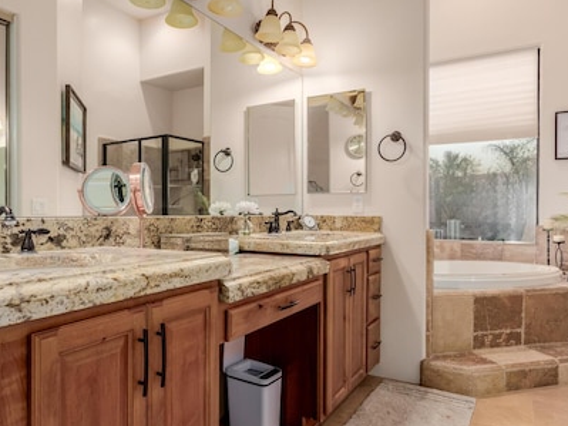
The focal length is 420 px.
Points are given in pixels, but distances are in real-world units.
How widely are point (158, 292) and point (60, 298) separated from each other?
28cm

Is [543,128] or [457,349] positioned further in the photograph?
[543,128]

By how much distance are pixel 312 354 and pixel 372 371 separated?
1042 millimetres

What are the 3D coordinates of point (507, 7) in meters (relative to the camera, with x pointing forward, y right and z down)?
(3.99, 2.01, -1.86)

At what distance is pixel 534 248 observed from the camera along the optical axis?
12.8 feet

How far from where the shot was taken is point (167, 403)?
3.44 ft

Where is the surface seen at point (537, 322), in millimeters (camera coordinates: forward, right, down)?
(2989, 1697, 743)

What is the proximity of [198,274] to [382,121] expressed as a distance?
82.0 inches

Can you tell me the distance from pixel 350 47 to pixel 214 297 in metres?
2.30

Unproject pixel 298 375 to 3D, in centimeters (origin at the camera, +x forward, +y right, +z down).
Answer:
(204, 6, 79)

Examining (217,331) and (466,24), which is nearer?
(217,331)

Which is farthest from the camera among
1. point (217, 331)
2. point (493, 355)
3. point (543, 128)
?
point (543, 128)

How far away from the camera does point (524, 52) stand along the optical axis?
13.0ft

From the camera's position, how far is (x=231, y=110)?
8.23 feet

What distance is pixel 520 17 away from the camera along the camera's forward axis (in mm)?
3943

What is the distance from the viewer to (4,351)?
70 cm

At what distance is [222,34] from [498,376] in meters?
2.56

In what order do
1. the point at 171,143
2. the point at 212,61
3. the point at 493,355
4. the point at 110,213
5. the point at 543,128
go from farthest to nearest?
the point at 543,128
the point at 493,355
the point at 212,61
the point at 171,143
the point at 110,213

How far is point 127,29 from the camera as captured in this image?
1709mm

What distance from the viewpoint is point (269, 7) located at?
2.79 m

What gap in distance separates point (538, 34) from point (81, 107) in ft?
13.0

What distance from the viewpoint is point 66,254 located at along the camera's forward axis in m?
1.31

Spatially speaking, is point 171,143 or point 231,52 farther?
point 231,52
